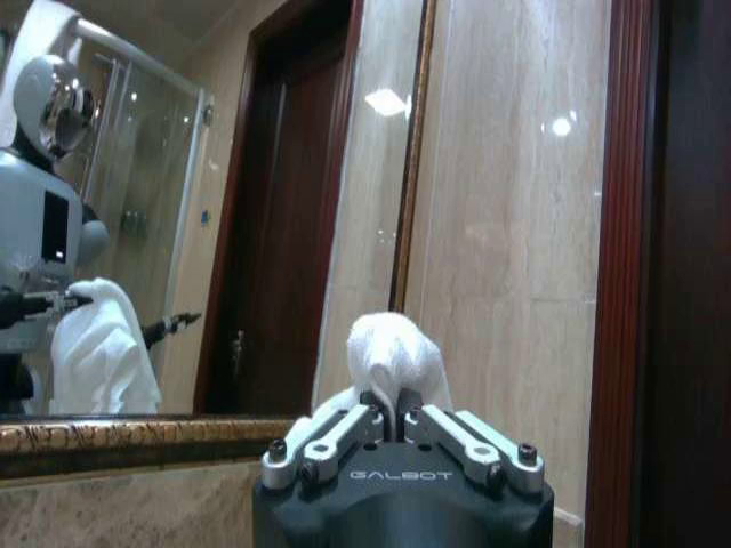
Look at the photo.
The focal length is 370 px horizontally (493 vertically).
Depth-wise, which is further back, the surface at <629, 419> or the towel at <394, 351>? The surface at <629, 419>
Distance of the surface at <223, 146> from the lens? About 1.688 metres
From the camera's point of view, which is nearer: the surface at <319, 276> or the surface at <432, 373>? The surface at <432, 373>
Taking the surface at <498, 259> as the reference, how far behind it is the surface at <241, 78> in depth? About 0.833 metres
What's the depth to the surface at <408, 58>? About 1.128 metres
